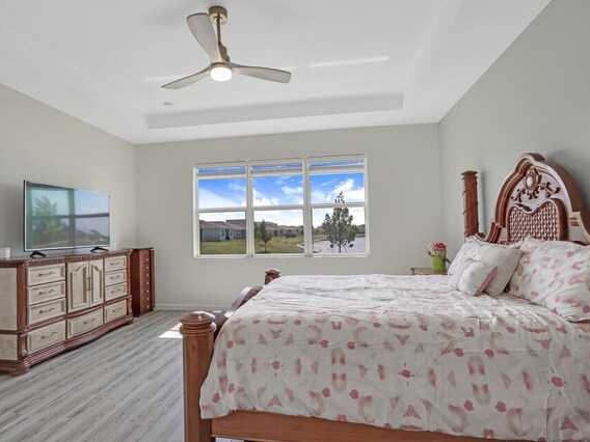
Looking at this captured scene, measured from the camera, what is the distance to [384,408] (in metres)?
1.51

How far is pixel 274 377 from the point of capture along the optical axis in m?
1.59

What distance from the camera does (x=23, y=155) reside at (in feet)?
11.2

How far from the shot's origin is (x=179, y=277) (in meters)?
5.23

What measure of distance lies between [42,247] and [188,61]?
228 centimetres

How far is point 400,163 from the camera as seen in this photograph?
4.87m

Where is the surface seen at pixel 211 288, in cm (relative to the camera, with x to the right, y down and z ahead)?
(-124, 101, 516)

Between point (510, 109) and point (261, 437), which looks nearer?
point (261, 437)

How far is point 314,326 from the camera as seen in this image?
5.37 ft

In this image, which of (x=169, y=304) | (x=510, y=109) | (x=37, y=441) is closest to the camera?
(x=37, y=441)

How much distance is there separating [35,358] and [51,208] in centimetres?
143

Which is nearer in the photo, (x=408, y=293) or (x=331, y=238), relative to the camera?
(x=408, y=293)

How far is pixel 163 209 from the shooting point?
530cm

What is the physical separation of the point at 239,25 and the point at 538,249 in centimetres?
260

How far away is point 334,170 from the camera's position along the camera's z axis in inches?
200

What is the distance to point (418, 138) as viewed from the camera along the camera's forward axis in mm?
4843

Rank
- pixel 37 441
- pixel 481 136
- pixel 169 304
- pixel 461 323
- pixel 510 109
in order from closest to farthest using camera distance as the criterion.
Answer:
pixel 461 323, pixel 37 441, pixel 510 109, pixel 481 136, pixel 169 304

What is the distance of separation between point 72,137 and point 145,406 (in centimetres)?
331

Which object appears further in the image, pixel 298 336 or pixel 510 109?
pixel 510 109

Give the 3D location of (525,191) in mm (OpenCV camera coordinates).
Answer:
(1648, -213, 2590)

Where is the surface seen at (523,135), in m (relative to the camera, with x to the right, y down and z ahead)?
(1.70, -0.64, 2.70)

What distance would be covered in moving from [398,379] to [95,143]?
179 inches

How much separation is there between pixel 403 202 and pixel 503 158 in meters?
1.87
